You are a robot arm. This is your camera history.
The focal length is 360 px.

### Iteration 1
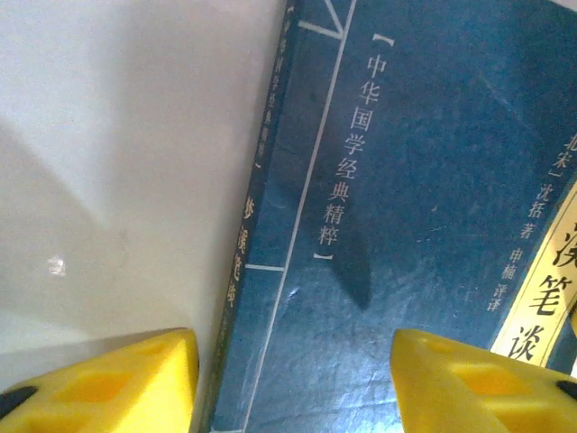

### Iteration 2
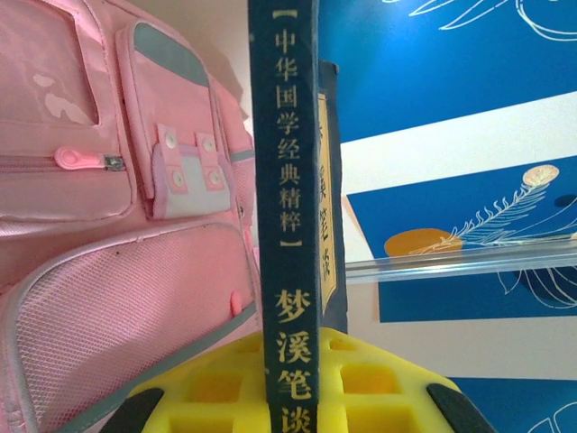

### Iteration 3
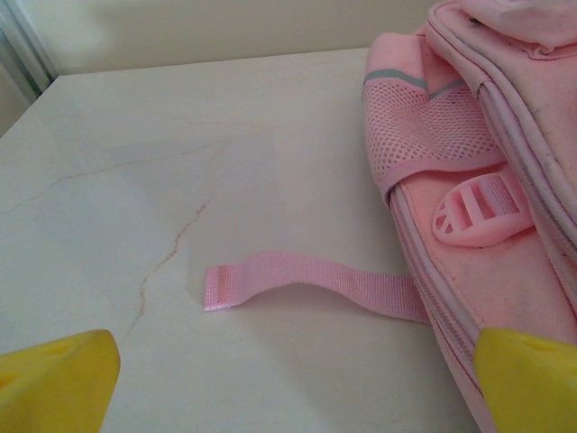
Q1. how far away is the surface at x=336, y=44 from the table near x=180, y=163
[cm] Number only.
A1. 25.5

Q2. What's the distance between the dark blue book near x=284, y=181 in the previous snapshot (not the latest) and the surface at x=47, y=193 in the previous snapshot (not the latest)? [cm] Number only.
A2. 19.1

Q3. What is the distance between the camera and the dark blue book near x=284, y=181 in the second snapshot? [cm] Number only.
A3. 5.6

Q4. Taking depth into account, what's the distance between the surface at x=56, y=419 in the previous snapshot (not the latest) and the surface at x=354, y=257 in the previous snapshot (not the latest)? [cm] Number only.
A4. 71.2

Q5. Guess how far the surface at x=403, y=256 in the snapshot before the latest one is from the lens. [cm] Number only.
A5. 81.1

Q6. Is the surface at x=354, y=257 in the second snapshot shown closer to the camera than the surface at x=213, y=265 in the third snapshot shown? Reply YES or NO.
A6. NO

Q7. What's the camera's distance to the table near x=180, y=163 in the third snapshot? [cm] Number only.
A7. 27.1

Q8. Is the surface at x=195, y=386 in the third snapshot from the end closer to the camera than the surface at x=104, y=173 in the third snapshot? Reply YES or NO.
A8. YES

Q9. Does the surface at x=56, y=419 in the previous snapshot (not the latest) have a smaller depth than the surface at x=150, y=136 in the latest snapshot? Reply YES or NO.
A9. YES

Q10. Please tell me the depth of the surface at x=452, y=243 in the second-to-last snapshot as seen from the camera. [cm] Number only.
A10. 75.1

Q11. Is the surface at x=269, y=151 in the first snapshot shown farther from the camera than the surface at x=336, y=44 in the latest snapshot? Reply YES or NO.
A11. NO

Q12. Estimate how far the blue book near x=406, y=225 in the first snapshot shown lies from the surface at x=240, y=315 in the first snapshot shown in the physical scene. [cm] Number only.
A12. 4.6

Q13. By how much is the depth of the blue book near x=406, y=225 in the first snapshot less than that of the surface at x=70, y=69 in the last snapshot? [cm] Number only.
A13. 33.9

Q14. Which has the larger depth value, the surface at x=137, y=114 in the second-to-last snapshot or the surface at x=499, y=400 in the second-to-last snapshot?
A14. surface at x=499, y=400 in the second-to-last snapshot

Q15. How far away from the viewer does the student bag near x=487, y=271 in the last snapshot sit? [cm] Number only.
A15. 13.4

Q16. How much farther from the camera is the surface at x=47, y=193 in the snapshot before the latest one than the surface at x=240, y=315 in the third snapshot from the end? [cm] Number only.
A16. 11.1

